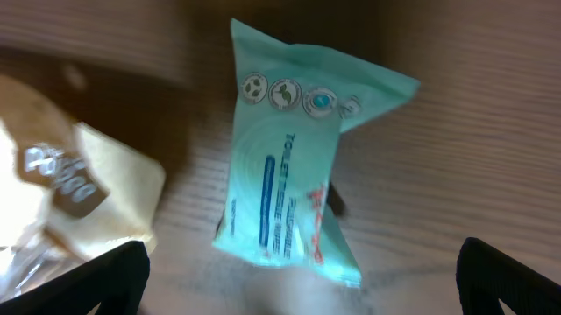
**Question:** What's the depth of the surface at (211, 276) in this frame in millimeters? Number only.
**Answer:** 190

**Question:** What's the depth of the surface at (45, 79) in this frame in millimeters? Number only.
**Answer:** 157

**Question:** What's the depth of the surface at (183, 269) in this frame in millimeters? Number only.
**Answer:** 189

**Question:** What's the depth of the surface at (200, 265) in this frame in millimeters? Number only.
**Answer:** 188

